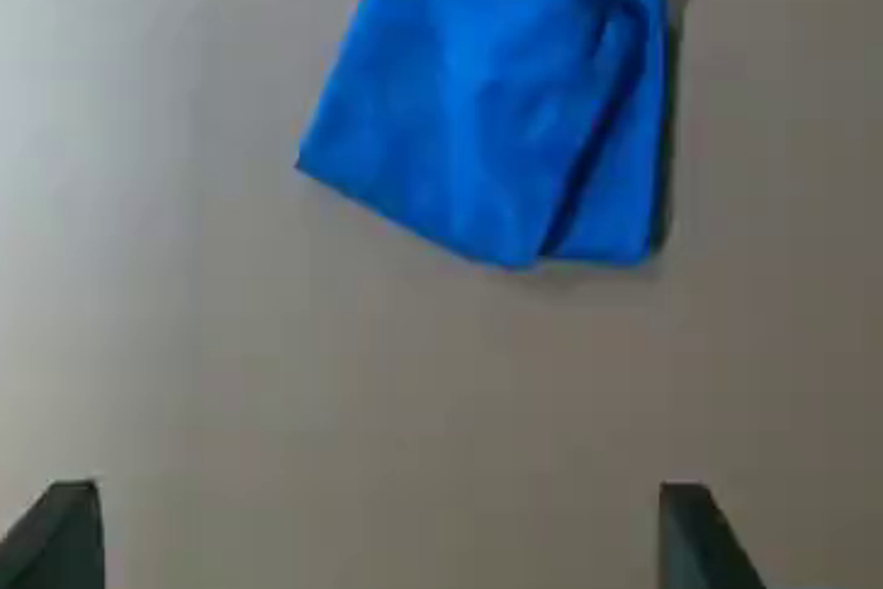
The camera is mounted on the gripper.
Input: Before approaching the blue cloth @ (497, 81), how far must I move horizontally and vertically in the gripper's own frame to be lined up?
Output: right 3.3 centimetres, then up 6.0 centimetres
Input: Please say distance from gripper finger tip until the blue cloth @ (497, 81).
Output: 26.6 centimetres
